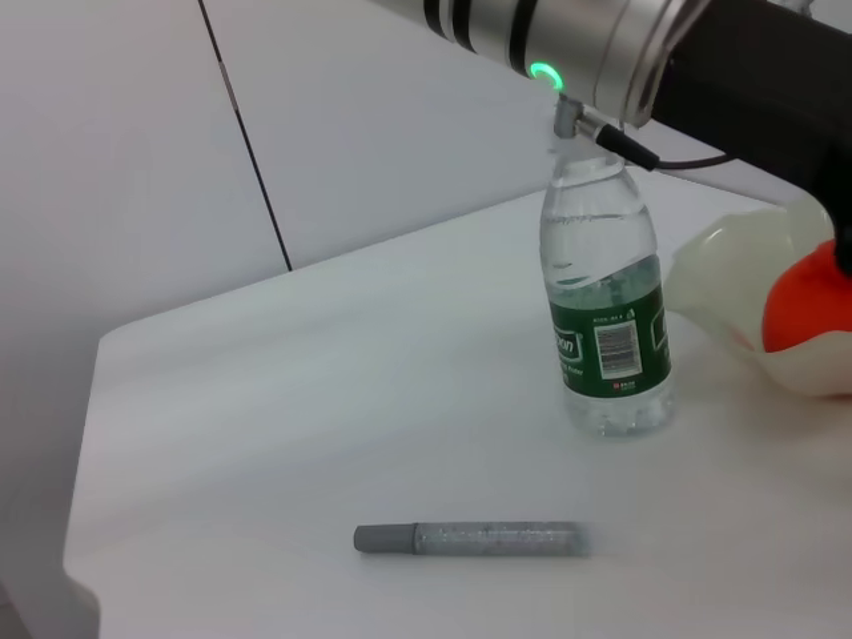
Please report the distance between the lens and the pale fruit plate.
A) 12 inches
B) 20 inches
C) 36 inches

B) 20 inches

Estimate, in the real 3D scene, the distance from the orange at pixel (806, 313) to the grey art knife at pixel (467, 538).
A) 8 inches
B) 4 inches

A) 8 inches

